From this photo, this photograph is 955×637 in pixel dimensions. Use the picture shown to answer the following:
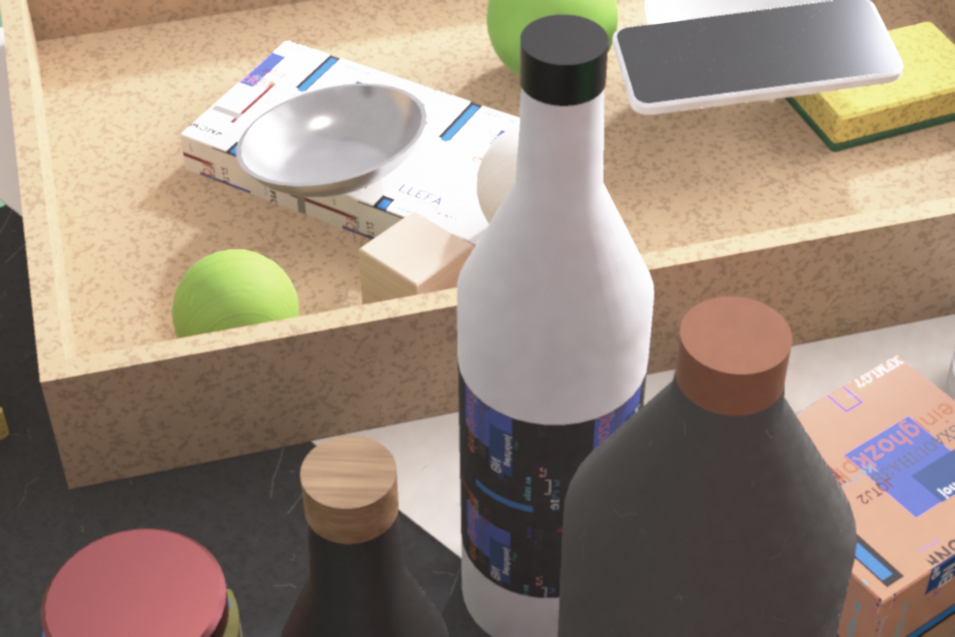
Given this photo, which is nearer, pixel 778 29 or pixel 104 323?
pixel 104 323

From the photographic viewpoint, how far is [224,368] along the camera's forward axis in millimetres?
788

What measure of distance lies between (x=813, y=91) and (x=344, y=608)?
1.697 ft

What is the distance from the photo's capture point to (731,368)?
43.9 cm

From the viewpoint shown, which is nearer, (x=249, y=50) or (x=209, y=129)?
(x=209, y=129)

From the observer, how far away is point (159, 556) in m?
0.643

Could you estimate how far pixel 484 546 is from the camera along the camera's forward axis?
28.01 inches

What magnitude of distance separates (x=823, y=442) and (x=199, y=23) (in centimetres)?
56.4

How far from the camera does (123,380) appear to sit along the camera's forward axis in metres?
0.777

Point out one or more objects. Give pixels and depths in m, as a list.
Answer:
- cube (411, 260): 0.867 m
- sponge (892, 102): 0.991 m

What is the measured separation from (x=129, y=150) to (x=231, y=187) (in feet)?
0.242

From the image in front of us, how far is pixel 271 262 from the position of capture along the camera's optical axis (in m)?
0.850

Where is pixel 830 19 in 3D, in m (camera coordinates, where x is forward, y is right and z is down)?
(0.982, 0.208, -0.176)

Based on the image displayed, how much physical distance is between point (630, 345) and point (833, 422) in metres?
0.143

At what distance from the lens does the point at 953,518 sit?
0.689 m

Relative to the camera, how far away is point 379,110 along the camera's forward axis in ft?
3.145

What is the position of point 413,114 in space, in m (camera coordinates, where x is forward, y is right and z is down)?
(0.938, -0.036, -0.114)

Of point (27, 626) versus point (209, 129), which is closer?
point (27, 626)
